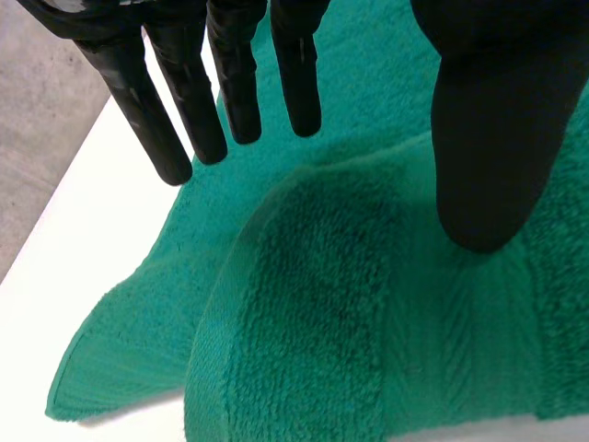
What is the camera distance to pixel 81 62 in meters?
0.621

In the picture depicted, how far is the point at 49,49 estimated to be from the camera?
58.5 cm

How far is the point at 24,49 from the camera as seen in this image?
559 mm

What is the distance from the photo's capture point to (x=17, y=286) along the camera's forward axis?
1.502ft

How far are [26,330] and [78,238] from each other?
0.342 ft

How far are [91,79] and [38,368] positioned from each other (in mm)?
520

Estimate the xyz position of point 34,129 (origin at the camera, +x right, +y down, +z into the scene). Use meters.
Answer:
(-0.411, -0.149, 0.564)

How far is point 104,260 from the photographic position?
32.5 cm

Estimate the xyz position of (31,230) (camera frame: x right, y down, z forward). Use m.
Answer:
(-0.406, 0.010, 0.551)

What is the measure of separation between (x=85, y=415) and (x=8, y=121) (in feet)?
1.673

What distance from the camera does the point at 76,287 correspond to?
33.6cm

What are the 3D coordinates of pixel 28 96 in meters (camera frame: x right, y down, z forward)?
(-0.417, -0.200, 0.560)

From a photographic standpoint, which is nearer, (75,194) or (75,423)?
(75,423)

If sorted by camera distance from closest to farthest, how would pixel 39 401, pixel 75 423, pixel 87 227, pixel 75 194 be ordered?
1. pixel 75 423
2. pixel 39 401
3. pixel 87 227
4. pixel 75 194

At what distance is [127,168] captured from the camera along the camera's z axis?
40.1 cm

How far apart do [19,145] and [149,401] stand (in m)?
0.531

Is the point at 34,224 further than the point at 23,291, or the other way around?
the point at 34,224

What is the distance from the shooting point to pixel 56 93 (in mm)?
590

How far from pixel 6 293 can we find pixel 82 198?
169mm

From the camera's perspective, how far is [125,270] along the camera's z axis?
0.291 metres

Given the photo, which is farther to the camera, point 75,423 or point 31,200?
point 31,200

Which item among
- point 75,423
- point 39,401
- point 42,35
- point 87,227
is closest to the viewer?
point 75,423

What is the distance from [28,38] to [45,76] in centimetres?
5.8
